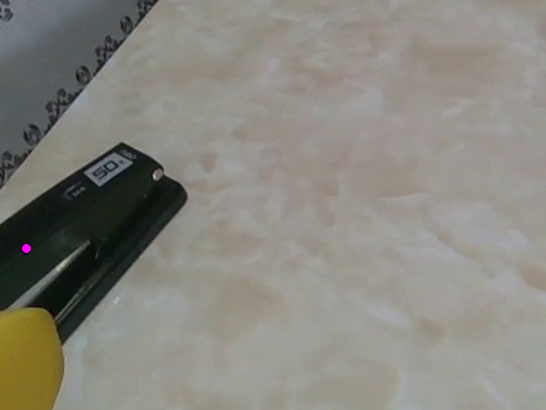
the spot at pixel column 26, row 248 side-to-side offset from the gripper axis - Left: 0.133 m.
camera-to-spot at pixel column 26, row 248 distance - 0.241 m.
